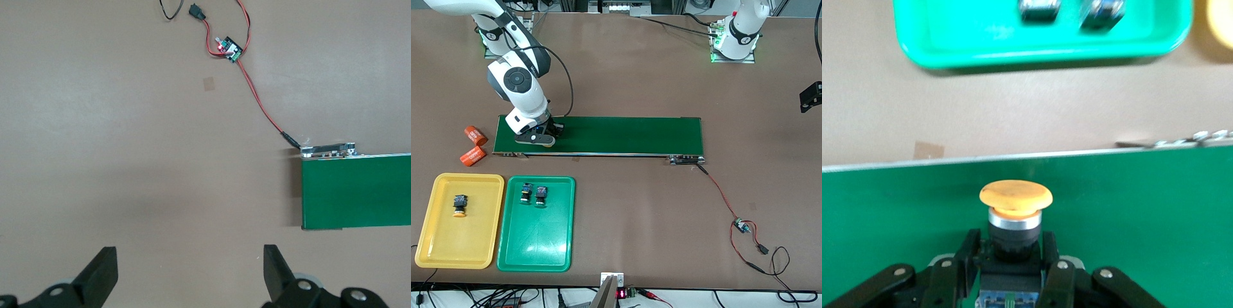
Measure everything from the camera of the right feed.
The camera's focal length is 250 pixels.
The spot at pixel column 1016, row 136 is farther from the camera than the yellow-capped button seen at column 1014, row 196 by 4 inches.
The actual distance between the spot at pixel column 1130, row 123 and the spot at pixel column 953, row 162 is close to 7 inches.
Checking the spot at pixel column 856, row 268 against the spot at pixel column 875, row 115, the farther from the camera turns out to be the spot at pixel column 875, row 115.
Looking at the spot at pixel column 953, row 162 and the spot at pixel column 1130, row 123, what sits nearer the lens is the spot at pixel column 953, row 162.
